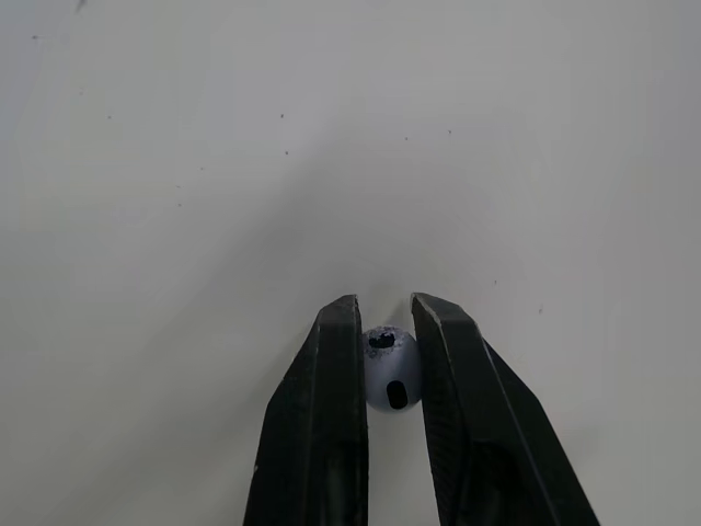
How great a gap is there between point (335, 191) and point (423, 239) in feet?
0.089

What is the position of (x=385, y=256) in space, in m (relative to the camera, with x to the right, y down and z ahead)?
(0.009, -0.002, 0.116)

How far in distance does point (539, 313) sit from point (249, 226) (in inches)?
3.35

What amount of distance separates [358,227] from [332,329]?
0.044 metres

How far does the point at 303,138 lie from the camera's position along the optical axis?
111 millimetres

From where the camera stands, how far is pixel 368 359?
8.8 cm

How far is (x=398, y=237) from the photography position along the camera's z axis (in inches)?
4.56

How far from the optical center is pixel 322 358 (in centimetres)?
7.1

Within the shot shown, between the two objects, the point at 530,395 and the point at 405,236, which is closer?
the point at 530,395

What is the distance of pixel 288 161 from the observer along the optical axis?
4.38 inches

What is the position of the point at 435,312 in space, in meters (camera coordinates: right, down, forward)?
(0.017, 0.010, 0.086)

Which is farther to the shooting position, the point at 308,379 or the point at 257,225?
the point at 257,225

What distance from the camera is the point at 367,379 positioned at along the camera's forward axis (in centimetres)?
8.6

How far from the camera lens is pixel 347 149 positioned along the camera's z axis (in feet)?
0.370

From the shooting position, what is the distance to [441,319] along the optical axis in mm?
82

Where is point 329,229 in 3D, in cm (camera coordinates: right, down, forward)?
(-0.6, -0.9, 11.4)

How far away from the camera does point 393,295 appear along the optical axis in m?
0.117

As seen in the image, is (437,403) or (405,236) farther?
(405,236)

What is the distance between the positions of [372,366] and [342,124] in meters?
0.063

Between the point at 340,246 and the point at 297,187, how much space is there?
0.019 m
